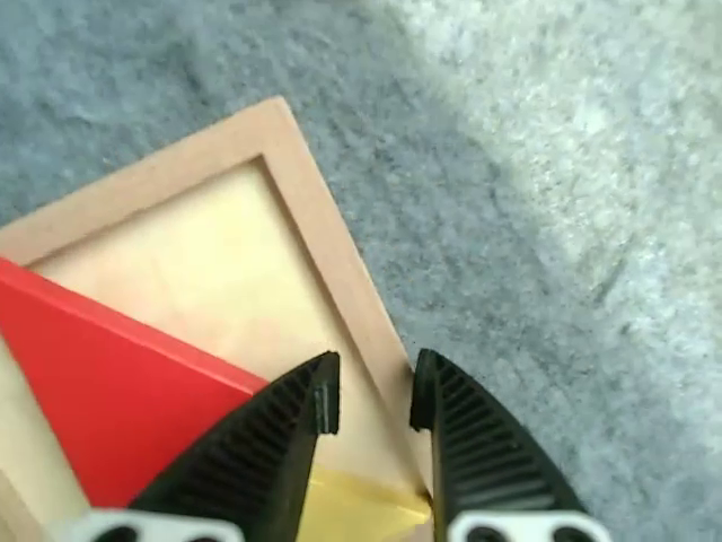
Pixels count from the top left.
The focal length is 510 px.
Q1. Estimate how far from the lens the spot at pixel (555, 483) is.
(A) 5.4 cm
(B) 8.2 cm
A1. (B)

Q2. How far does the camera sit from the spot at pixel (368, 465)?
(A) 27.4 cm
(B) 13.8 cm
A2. (B)

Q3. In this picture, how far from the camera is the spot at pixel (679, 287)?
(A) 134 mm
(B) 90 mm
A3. (A)

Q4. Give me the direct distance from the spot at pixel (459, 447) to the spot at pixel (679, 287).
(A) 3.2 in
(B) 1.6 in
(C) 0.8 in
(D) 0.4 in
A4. (A)

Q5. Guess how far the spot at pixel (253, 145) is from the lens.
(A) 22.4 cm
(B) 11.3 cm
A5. (B)

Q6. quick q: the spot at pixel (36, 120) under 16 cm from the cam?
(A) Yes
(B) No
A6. (A)

